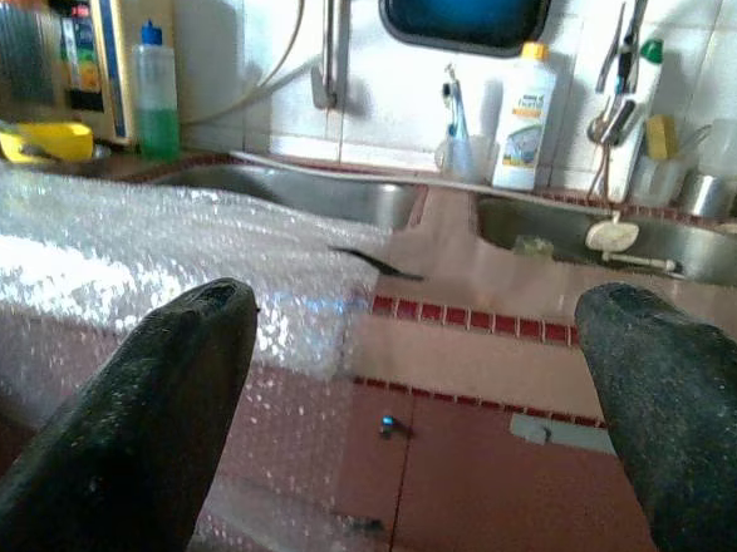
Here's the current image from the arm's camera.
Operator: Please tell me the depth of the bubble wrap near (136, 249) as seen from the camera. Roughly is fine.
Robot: Roughly 424 mm
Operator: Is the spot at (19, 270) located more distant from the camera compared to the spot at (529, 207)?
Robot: No
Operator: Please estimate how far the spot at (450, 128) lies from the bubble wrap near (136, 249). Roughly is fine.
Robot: Roughly 531 mm
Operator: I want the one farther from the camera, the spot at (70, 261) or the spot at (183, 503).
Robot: The spot at (70, 261)
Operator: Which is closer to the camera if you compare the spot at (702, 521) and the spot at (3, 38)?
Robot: The spot at (702, 521)
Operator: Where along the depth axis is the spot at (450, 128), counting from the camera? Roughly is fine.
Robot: Roughly 788 mm
